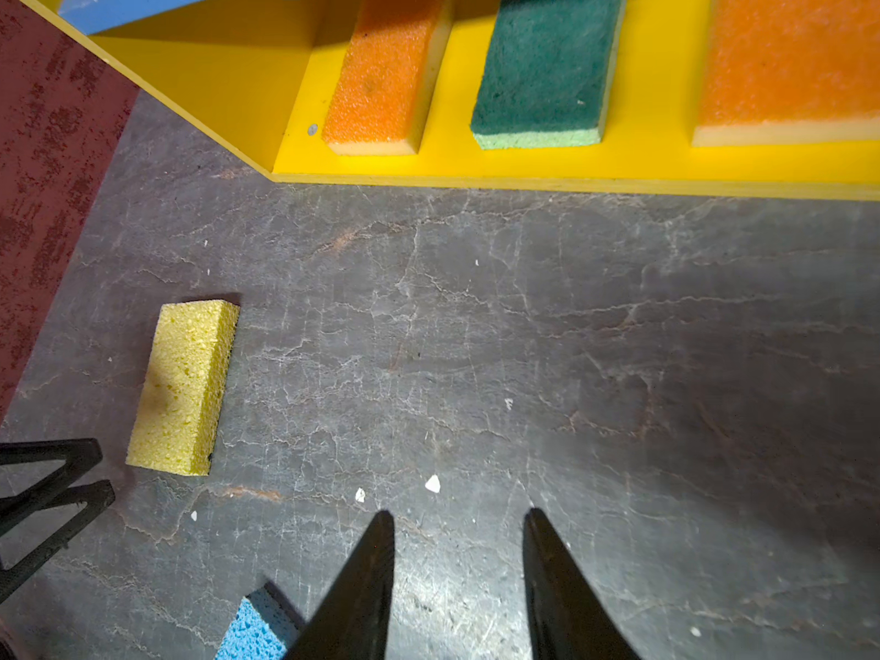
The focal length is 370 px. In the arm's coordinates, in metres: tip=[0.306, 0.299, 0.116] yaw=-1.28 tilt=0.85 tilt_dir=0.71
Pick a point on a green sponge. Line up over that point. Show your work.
Green sponge: pixel (552, 51)
Where the gripper would land: (533, 487)
Offset right in the picture ≈ 0.033 m
Offset up in the picture ≈ 0.207 m
Picture right, in the arm's axes = (cos(yaw), sin(yaw)) = (cos(-1.28), sin(-1.28)) = (0.287, -0.958)
Picture up, in the arm's axes = (-sin(yaw), cos(yaw)) = (0.958, 0.287)
Move = offset right × picture right + offset up × picture up = 0.033 × (0.287, -0.958) + 0.207 × (0.958, 0.287) = (0.208, 0.028) m
New position = tip + move = (0.306, 0.299) + (0.208, 0.028) = (0.514, 0.327) m
Distance to move = √(0.208² + 0.028²) = 0.210 m
Lined up before the move (within 0.02 m)? 0.210 ≥ 0.02, so no
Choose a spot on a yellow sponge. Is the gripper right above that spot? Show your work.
Yellow sponge: pixel (174, 432)
Where the gripper would land: (533, 487)
Offset right in the picture ≈ -0.255 m
Offset up in the picture ≈ 0.027 m
Picture right, in the arm's axes = (cos(yaw), sin(yaw)) = (cos(-1.28), sin(-1.28)) = (0.287, -0.958)
Picture up, in the arm's axes = (-sin(yaw), cos(yaw)) = (0.958, 0.287)
Move = offset right × picture right + offset up × picture up = -0.255 × (0.287, -0.958) + 0.027 × (0.958, 0.287) = (-0.047, 0.252) m
New position = tip + move = (0.306, 0.299) + (-0.047, 0.252) = (0.259, 0.551) m
Distance to move = √((-0.047)² + 0.252²) = 0.256 m
Lined up (within 0.02 m)? 0.256 ≥ 0.02, so no
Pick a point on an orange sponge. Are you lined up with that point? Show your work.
Orange sponge: pixel (379, 104)
Where the gripper would land: (533, 487)
Offset right in the picture ≈ -0.076 m
Offset up in the picture ≈ 0.216 m
Picture right, in the arm's axes = (cos(yaw), sin(yaw)) = (cos(-1.28), sin(-1.28)) = (0.287, -0.958)
Picture up, in the arm's axes = (-sin(yaw), cos(yaw)) = (0.958, 0.287)
Move = offset right × picture right + offset up × picture up = -0.076 × (0.287, -0.958) + 0.216 × (0.958, 0.287) = (0.185, 0.135) m
New position = tip + move = (0.306, 0.299) + (0.185, 0.135) = (0.491, 0.434) m
Distance to move = √(0.185² + 0.135²) = 0.229 m
Lined up (within 0.02 m)? 0.229 ≥ 0.02, so no
